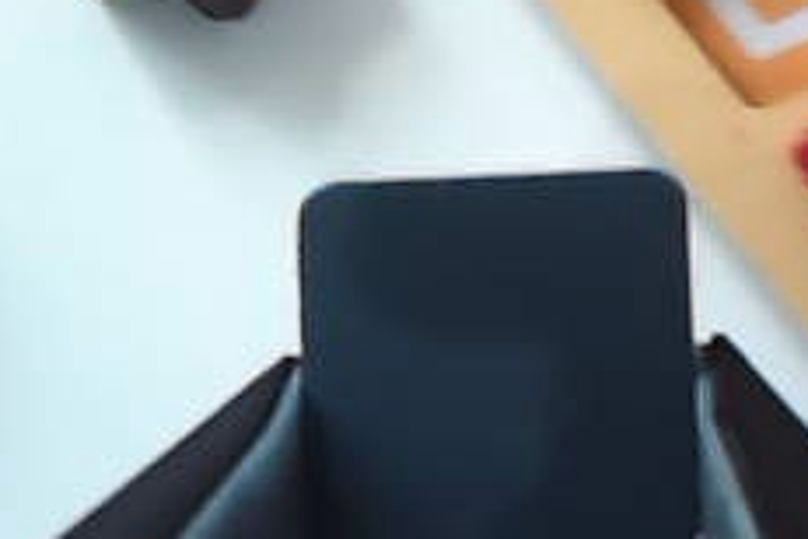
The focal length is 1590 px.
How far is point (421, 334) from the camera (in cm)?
12.8
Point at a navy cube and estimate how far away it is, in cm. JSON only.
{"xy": [498, 365], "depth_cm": 12.7}
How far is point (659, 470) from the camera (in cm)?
12.6
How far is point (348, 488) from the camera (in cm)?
12.8
